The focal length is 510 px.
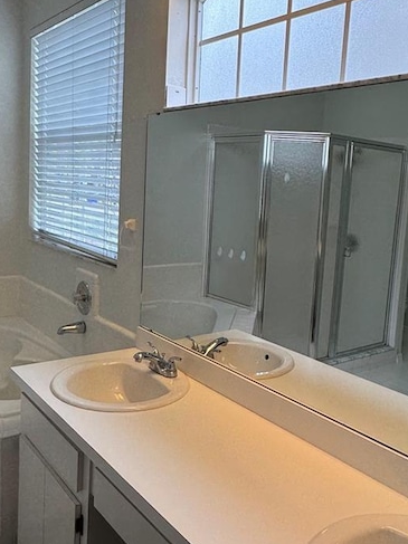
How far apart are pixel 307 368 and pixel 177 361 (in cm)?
60

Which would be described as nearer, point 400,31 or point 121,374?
point 400,31

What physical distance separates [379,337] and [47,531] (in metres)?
1.19

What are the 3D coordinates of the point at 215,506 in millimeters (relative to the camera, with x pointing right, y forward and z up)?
(24, 1105, -496)

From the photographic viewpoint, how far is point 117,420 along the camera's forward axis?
149 cm

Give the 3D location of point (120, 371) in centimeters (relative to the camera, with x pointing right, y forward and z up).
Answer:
(-31, 191, -36)

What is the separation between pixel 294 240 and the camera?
1525 mm

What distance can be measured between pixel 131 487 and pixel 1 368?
79.5 inches

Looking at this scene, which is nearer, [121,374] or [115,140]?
[121,374]

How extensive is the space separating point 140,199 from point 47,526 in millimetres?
1216

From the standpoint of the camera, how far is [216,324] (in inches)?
72.1

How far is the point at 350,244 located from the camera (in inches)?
52.9

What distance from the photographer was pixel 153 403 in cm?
159

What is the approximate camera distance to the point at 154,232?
2036mm

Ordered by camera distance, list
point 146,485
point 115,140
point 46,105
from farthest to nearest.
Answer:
point 46,105 > point 115,140 > point 146,485

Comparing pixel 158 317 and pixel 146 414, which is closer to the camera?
pixel 146 414

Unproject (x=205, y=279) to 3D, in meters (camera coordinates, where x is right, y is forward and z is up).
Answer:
(0.00, 1.87, -0.03)

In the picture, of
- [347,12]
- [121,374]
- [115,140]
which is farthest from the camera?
[115,140]

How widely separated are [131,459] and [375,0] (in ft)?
4.39

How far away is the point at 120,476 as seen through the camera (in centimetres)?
122

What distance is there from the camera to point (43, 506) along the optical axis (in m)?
1.66

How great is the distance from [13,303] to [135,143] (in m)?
1.59

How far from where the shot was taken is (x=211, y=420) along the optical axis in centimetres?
152
